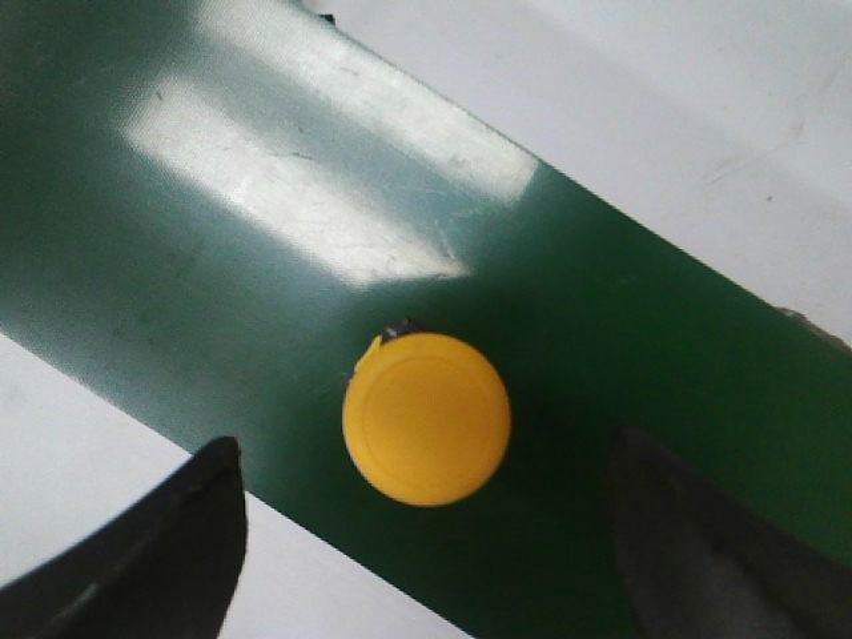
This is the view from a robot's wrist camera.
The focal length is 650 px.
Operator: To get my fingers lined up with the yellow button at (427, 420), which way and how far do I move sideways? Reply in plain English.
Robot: Relative to the jaws, the side-to-side position of the yellow button at (427, 420) is 0.2 cm left.
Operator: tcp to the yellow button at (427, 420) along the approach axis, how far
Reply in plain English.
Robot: Along the tool axis, the yellow button at (427, 420) sits beyond the tool tip by 3.1 cm.
